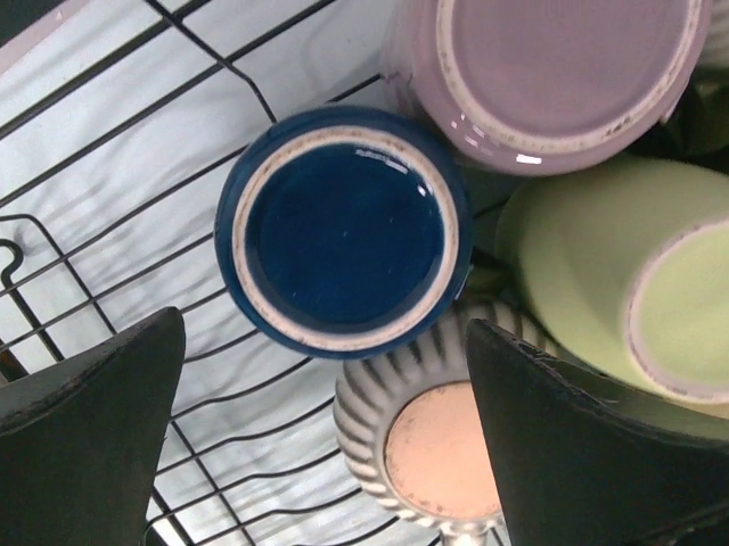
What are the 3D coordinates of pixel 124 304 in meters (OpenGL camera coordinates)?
(-0.139, -0.018, -0.273)

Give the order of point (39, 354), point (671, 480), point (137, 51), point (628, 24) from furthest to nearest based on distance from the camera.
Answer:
point (39, 354) > point (137, 51) > point (628, 24) > point (671, 480)

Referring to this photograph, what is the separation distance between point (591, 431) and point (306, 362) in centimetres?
21.1

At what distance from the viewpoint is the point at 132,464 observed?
4.29 inches

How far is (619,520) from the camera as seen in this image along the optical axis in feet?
0.250

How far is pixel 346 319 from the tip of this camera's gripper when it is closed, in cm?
1.4

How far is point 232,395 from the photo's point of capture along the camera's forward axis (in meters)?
0.287

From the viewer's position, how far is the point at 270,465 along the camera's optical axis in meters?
0.298

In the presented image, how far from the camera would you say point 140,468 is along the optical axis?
114 millimetres

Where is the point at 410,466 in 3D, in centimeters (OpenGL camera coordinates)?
(1.7, -7.3, -18.5)

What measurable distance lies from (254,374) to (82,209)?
135 millimetres

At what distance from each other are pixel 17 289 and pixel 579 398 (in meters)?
0.301

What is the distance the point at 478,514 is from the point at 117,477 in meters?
0.140

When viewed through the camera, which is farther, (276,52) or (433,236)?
(276,52)

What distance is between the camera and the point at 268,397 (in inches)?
11.31

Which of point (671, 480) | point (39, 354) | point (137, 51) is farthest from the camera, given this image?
point (39, 354)

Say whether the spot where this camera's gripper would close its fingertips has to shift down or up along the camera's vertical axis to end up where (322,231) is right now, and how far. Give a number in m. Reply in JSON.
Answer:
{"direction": "up", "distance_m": 0.031}

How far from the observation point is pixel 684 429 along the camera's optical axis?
73 millimetres

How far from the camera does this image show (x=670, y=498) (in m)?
0.065

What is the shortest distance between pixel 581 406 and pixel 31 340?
0.305m

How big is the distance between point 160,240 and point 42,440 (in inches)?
8.13

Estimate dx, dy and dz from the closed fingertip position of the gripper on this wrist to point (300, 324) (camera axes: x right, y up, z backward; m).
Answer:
(-0.008, 0.002, -0.008)

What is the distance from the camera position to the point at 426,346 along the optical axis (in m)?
0.183

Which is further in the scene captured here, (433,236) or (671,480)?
(433,236)

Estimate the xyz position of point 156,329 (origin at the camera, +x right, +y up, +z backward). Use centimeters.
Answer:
(-5.6, -1.5, -12.7)

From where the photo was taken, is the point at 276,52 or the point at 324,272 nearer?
the point at 324,272

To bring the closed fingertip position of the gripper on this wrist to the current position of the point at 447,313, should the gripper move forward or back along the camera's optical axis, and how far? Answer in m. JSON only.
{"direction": "forward", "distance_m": 0.043}
